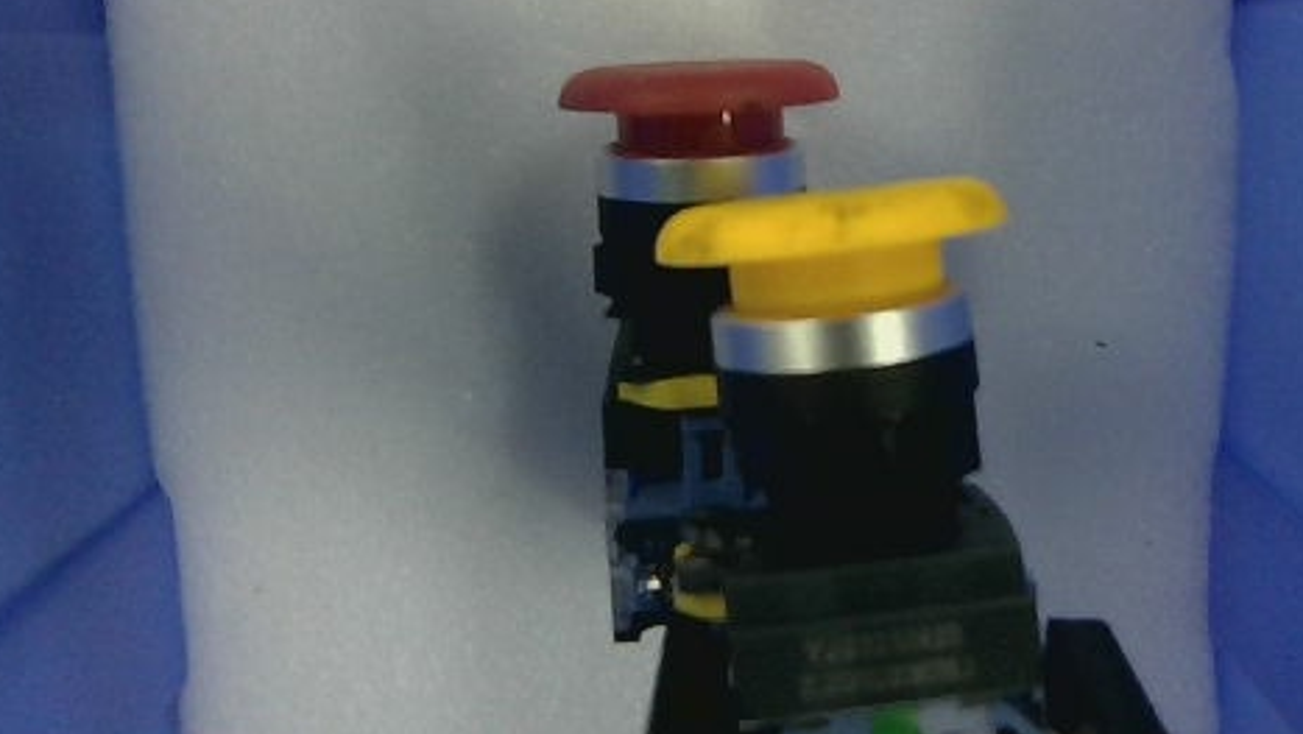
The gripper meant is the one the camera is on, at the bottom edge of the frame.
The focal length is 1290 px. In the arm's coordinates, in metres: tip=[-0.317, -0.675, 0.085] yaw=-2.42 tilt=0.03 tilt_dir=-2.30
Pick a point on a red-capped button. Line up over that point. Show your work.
Red-capped button: pixel (682, 110)
Going straight down, the gripper lands at: (888, 705)
Gap right in the image ~ -0.025 m
Gap up in the image ~ 0.074 m
Image right, in the arm's axes = (cos(yaw), sin(yaw)) = (cos(-2.42), sin(-2.42)) = (-0.751, -0.661)
Image up, in the arm's axes = (-sin(yaw), cos(yaw)) = (0.661, -0.751)
Move = gap right * image right + gap up * image up = -0.025 * (-0.751, -0.661) + 0.074 * (0.661, -0.751) = (0.068, -0.039) m
Target = tip + move = (-0.317, -0.675) + (0.068, -0.039) = (-0.249, -0.714) m
Distance to move = sqrt(0.068**2 + (-0.039)**2) = 0.078 m
Already lined up (within 0.02 m)? 0.078 >= 0.02, so no
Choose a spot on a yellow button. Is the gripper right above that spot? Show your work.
Yellow button: pixel (813, 255)
Going straight down, the gripper lands at: (888, 705)
Gap right in the image ~ -0.009 m
Gap up in the image ~ 0.058 m
Image right, in the arm's axes = (cos(yaw), sin(yaw)) = (cos(-2.42), sin(-2.42)) = (-0.751, -0.661)
Image up, in the arm's axes = (-sin(yaw), cos(yaw)) = (0.661, -0.751)
Move = gap right * image right + gap up * image up = -0.009 * (-0.751, -0.661) + 0.058 * (0.661, -0.751) = (0.045, -0.038) m
Target = tip + move = (-0.317, -0.675) + (0.045, -0.038) = (-0.272, -0.713) m
Distance to move = sqrt(0.045**2 + (-0.038)**2) = 0.059 m
Lined up (within 0.02 m)? 0.059 >= 0.02, so no
